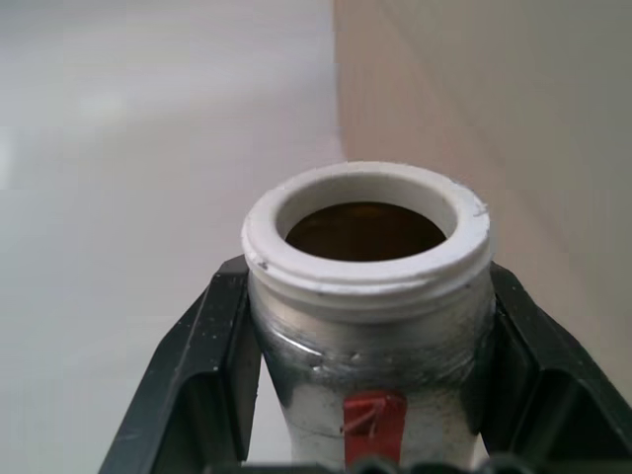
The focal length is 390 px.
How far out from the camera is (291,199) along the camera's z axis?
7.2 centimetres

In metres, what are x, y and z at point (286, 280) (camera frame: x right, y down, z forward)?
(-0.005, 0.006, 0.058)

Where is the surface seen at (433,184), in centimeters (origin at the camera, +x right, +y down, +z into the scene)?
(2.1, -1.0, 7.1)

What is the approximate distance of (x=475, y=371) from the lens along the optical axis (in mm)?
66

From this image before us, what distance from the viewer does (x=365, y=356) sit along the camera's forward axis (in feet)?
0.199

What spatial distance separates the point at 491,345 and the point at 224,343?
0.046 metres

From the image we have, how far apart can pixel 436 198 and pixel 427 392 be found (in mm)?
34

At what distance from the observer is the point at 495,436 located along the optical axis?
0.072 meters

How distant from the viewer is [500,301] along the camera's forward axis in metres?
0.069

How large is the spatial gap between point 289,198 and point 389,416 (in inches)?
1.63

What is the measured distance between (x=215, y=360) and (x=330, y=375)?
0.061ft

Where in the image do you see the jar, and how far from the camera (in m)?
[368, 327], 0.058 m

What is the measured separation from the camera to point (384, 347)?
0.060 meters

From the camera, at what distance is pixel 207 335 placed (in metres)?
0.065

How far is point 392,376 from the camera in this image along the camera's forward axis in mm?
62
